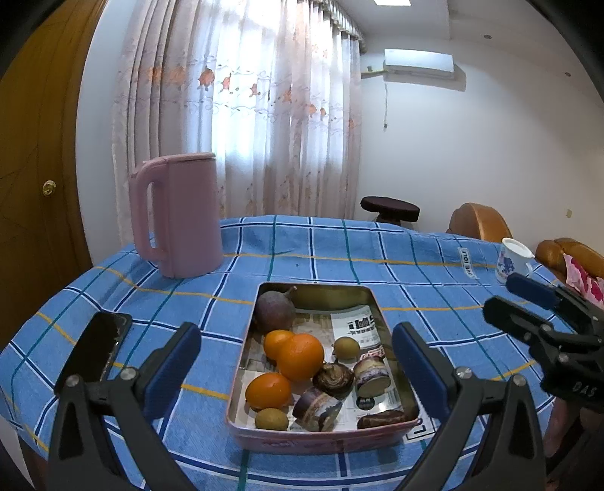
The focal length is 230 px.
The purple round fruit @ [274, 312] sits 254 millimetres from the camera.
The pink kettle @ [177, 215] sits 340 millimetres from the camera.
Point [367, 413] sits 175 millimetres from the camera.
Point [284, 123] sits 1291 millimetres from the camera.
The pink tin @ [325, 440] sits 125 millimetres from the camera.
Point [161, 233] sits 344 millimetres from the camera.
